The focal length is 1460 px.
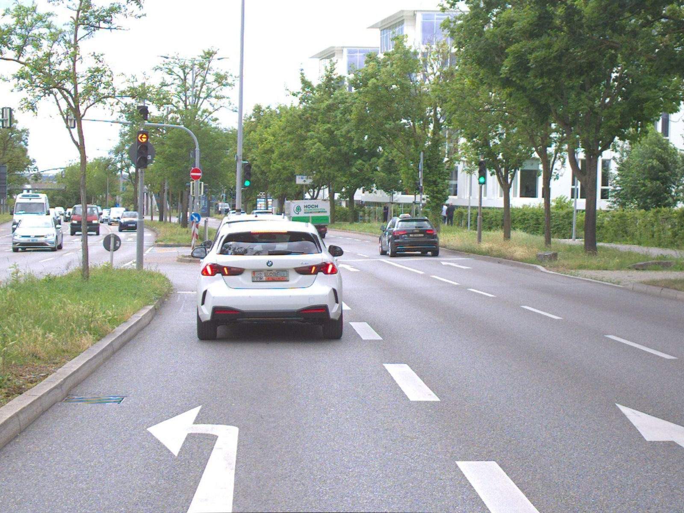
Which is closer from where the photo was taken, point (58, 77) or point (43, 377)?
point (43, 377)

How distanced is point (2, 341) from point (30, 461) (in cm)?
562

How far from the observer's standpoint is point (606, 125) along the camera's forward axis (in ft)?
143

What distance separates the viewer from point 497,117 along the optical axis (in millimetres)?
51404

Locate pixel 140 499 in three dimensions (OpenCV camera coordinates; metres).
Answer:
(-1.10, 1.32, 8.00)

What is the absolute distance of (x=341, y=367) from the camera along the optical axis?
15042 millimetres

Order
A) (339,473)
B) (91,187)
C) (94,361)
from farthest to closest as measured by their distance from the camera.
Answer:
(91,187) > (94,361) > (339,473)

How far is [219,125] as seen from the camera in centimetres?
7617

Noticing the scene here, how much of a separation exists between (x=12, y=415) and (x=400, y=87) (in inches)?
2634

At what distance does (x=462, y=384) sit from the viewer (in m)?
13.4

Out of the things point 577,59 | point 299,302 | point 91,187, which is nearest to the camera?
point 299,302

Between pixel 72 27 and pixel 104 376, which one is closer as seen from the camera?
pixel 104 376

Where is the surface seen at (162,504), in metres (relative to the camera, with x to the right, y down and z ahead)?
(-0.95, 1.31, 7.77)

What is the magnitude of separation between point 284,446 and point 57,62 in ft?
55.4

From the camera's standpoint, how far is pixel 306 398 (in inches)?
485

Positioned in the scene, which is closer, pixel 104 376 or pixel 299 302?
pixel 104 376

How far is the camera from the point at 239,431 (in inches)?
409

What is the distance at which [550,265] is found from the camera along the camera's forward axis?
3960 cm

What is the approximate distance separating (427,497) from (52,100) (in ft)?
63.3

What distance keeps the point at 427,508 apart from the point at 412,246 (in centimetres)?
4314

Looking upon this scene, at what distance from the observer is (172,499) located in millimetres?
7919

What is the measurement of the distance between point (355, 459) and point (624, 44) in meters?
23.4

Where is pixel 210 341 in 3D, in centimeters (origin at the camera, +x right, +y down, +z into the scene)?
(-160, 103, 1792)
